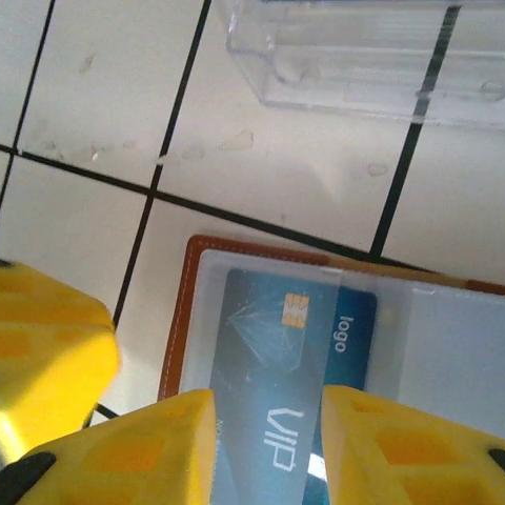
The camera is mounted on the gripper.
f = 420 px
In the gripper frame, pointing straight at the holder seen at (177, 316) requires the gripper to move down.
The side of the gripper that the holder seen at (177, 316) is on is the left.
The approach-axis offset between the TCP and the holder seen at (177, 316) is 73 millimetres.
